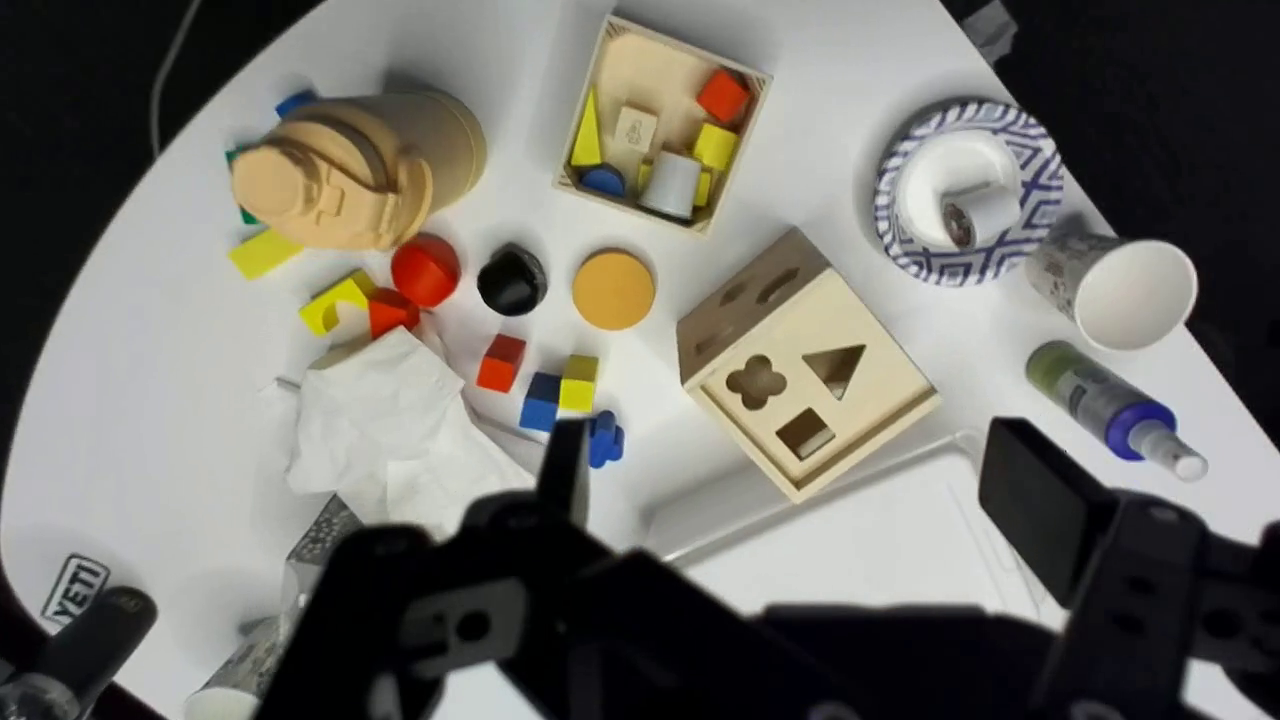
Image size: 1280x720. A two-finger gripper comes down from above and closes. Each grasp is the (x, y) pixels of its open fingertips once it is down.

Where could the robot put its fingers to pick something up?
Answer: [[607, 114], [667, 115]]

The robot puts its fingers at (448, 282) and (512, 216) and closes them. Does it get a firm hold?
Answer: No

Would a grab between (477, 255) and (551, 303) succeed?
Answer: Yes

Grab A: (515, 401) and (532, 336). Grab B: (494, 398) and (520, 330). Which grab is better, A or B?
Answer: B

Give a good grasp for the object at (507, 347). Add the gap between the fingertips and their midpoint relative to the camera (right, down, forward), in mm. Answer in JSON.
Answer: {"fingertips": [[475, 354], [529, 370]], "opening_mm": 50, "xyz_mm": [-129, 0, 659]}

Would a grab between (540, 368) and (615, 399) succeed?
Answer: Yes

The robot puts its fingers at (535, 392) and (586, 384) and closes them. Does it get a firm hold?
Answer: No

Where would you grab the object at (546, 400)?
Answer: [[546, 367], [574, 409]]

